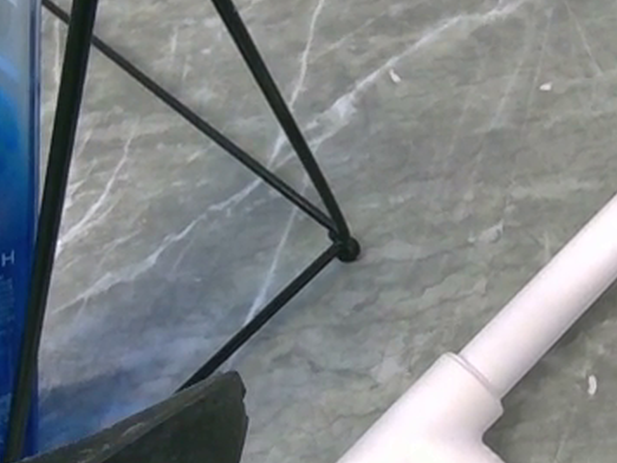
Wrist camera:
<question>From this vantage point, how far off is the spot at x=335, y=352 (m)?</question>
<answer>Looks like 0.34 meters.</answer>
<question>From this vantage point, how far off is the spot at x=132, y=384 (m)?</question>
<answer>Looks like 0.36 meters.</answer>
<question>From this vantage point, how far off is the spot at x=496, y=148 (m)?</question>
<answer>Looks like 0.36 meters.</answer>
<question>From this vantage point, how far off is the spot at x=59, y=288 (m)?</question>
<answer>Looks like 0.39 meters.</answer>
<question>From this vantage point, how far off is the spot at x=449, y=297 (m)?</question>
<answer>Looks like 0.33 meters.</answer>
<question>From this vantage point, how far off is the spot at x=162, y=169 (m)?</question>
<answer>Looks like 0.41 meters.</answer>
